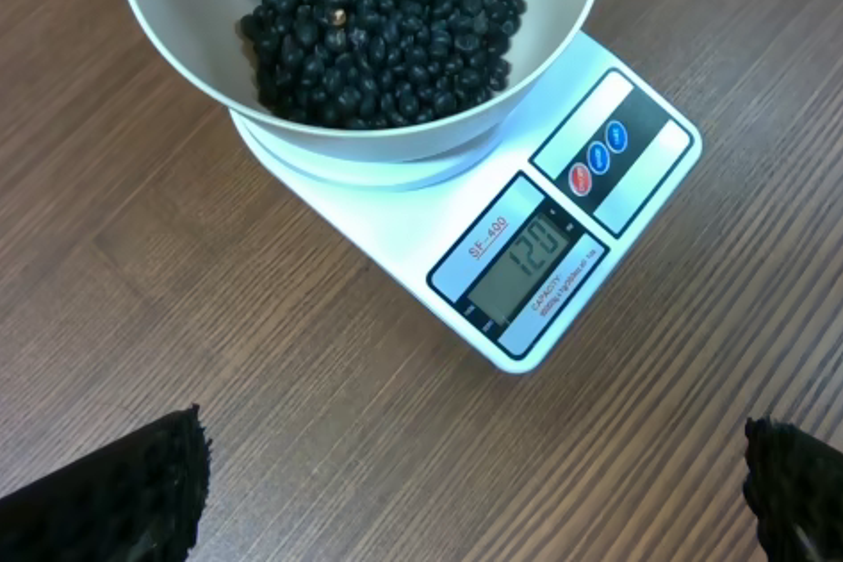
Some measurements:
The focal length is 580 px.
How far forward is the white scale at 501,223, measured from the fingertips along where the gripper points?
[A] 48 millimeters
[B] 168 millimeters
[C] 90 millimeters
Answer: [B]
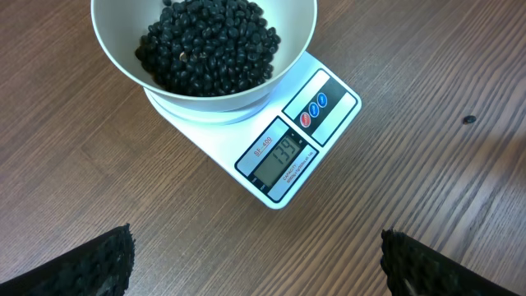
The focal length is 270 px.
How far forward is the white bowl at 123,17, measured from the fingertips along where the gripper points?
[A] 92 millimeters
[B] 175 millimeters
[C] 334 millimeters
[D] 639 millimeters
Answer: [B]
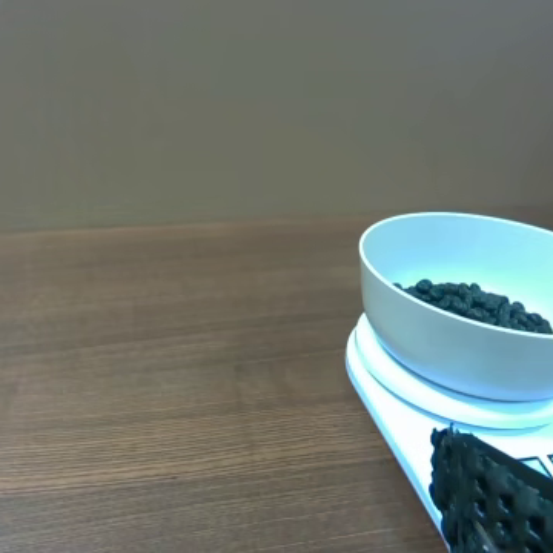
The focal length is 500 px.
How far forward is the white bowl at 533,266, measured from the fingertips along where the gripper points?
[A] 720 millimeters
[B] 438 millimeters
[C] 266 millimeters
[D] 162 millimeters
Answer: [C]
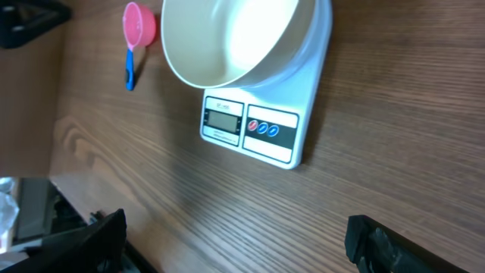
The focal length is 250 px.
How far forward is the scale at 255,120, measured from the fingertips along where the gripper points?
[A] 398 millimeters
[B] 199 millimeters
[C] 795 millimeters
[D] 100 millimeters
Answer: [B]
